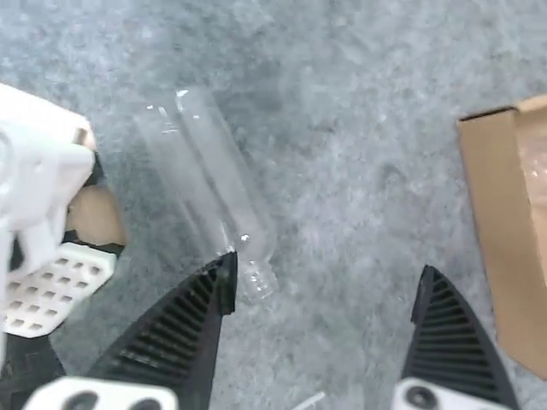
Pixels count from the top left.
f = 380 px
Tell me if pixel (x=298, y=226) is nearer to the camera than 10 cm.

no

camera to pixel (x=102, y=263) distance pls
(Unit: centimeters) Digits only.

20.5

Find the distance between pixel (x=102, y=263) and pixel (x=298, y=226). (Unit: centimeters) Digits only.

11.0

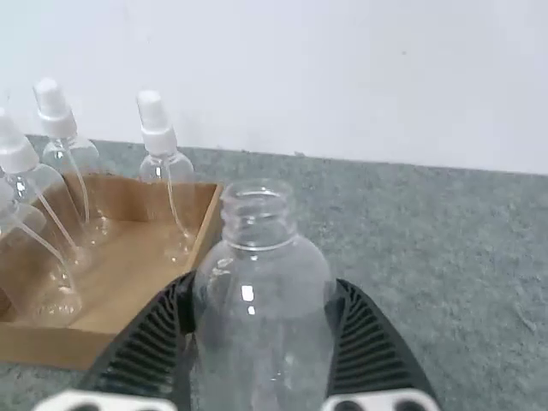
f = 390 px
Tell me if pixel (x=290, y=229) is nearer to the camera than 30 cm.

yes

camera to pixel (x=79, y=176) distance pls
(Unit: centimeters) Digits only.

33.0

Find the distance between pixel (x=79, y=176) and pixel (x=290, y=229). (Unit: centimeters) Digits only.

27.7

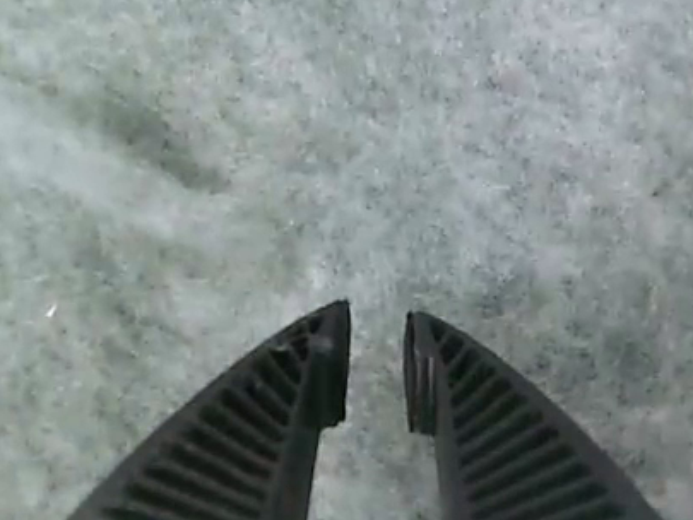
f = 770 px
Tell me if pixel (x=23, y=423) is nearer to the camera than 8.1 cm.

no

camera to pixel (x=300, y=182) distance pls
(Unit: centimeters) Digits only.

16.3

Find the distance between pixel (x=23, y=423) and pixel (x=129, y=295). (Unit: centimeters) Digits only.

3.1

